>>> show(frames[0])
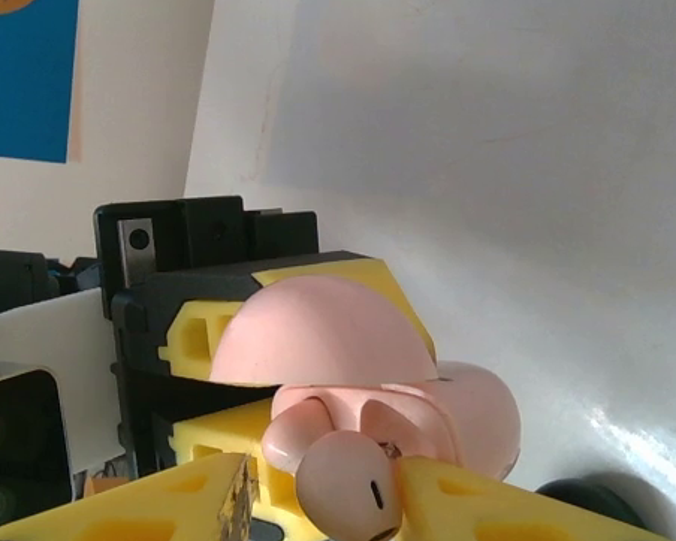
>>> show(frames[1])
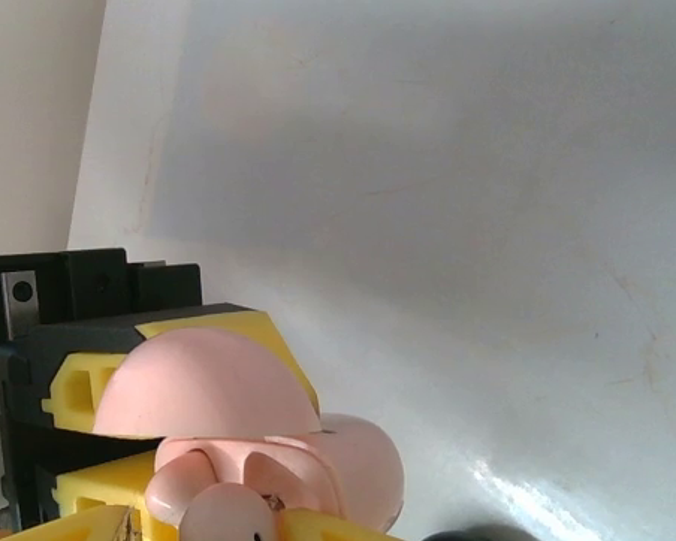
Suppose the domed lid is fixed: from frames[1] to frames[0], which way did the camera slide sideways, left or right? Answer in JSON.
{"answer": "left"}
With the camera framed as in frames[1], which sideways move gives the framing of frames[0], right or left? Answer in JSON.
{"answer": "left"}
